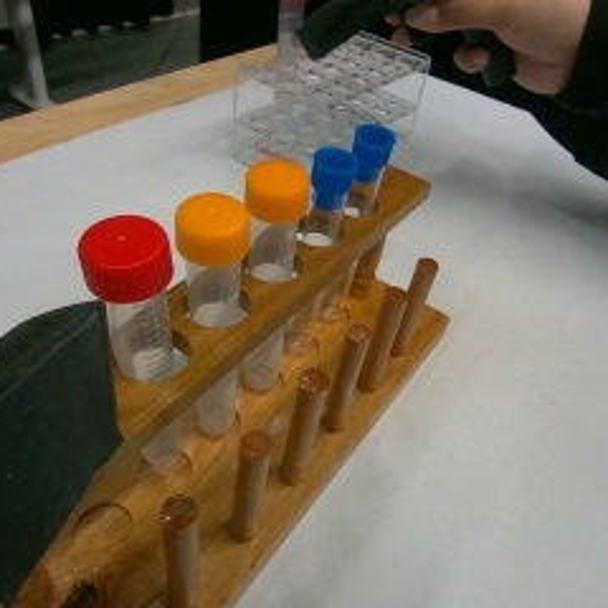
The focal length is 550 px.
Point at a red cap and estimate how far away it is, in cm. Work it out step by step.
Position in the image: (125, 254)
Opposite edges: (79, 259), (171, 259)
Span in pixels = 171 - 79 = 92 px
True span ≈ 2.0 cm
Distance from the camera = focal length * true span / span in pixels = 550 * 2.0 / 92 = 12.0 cm
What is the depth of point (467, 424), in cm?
27.0
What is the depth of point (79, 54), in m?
2.13
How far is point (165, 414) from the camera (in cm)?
15.4
